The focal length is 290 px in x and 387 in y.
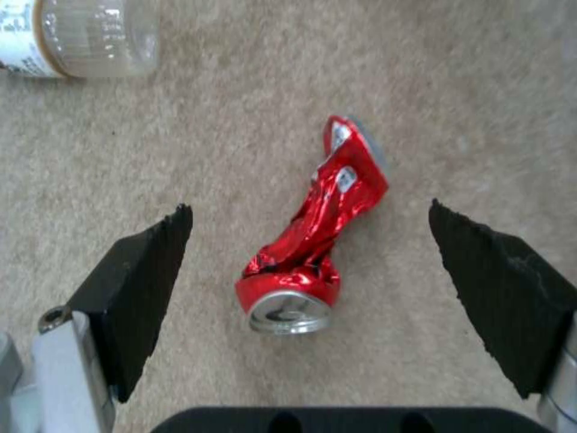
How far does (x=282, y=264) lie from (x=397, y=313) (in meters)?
0.086

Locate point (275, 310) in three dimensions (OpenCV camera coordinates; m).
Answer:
(-0.008, 0.043, 0.176)

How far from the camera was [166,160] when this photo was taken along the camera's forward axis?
0.251 metres

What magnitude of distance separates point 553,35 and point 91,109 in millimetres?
408

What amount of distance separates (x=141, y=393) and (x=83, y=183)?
0.483 feet

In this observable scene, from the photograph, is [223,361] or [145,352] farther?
[223,361]

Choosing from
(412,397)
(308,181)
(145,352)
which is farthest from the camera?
(308,181)

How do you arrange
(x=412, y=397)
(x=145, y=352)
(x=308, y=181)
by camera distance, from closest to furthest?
1. (x=145, y=352)
2. (x=412, y=397)
3. (x=308, y=181)

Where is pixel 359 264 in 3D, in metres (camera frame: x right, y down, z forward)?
(0.051, 0.027, 0.212)

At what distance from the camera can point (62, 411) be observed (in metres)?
0.056

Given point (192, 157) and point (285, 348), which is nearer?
point (285, 348)

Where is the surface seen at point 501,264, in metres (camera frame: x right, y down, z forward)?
(0.063, 0.011, 0.086)

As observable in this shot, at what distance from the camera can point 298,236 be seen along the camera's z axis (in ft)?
0.605

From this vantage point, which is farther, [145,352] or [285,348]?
[285,348]

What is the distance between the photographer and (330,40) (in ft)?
0.866

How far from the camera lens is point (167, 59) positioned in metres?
0.278

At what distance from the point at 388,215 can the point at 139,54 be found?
0.773 feet

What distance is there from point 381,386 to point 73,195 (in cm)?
27.5

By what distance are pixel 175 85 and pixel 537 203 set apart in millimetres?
303

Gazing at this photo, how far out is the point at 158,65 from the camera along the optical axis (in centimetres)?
27.7

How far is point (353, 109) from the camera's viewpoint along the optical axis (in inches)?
9.60

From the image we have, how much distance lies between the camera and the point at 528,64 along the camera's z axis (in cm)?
23.7

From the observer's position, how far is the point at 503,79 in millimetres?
236
